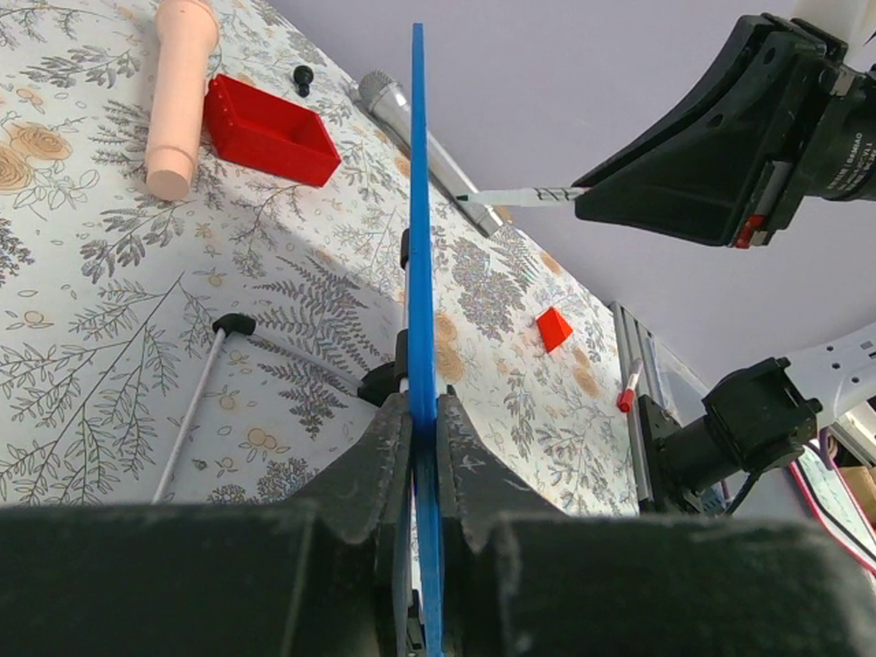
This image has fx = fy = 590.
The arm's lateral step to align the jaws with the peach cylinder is 7.3 inches to the left.
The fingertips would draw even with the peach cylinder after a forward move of 15.1 inches.
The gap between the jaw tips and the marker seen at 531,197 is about 8.1 inches.
